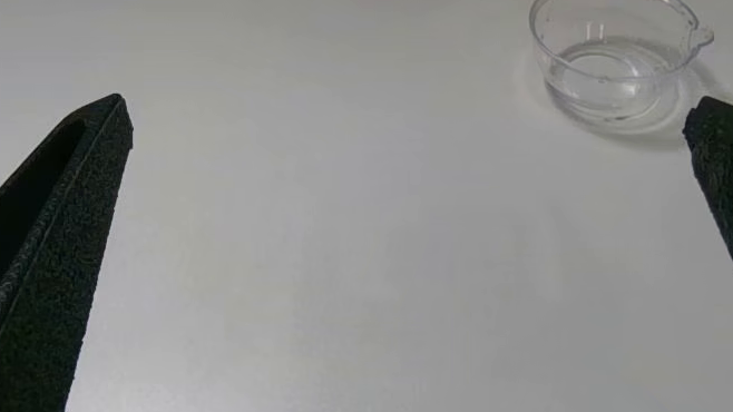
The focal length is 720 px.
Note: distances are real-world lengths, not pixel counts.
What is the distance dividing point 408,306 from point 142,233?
137mm

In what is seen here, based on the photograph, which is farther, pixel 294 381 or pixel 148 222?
pixel 148 222

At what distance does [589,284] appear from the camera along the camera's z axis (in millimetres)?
326

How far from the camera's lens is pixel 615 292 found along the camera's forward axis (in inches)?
12.71

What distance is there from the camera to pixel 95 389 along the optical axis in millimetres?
307

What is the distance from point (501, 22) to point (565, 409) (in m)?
0.238

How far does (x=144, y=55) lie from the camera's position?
0.437 metres

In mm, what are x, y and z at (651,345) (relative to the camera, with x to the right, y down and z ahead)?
(118, 57, 307)

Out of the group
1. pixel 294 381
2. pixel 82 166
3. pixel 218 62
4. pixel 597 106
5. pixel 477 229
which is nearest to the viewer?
pixel 82 166

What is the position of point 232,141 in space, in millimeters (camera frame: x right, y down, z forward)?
(-73, -35, 388)

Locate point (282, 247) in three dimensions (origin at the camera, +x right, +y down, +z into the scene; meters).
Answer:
(-0.040, 0.019, 0.346)

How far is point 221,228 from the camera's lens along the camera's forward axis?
355mm

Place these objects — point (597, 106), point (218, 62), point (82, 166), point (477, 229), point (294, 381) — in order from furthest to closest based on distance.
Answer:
point (218, 62)
point (597, 106)
point (477, 229)
point (294, 381)
point (82, 166)

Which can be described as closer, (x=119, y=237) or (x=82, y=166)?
(x=82, y=166)

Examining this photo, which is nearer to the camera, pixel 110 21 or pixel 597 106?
pixel 597 106

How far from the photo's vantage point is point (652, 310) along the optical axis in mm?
317

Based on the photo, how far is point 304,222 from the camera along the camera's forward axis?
1.162 ft

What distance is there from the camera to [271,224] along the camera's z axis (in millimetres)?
354

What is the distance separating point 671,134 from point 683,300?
9.8 cm

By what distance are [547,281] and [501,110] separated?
10.6 centimetres

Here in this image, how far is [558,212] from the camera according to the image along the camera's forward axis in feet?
1.147

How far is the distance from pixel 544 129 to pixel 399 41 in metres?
0.106

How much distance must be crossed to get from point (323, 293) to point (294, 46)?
6.76 inches
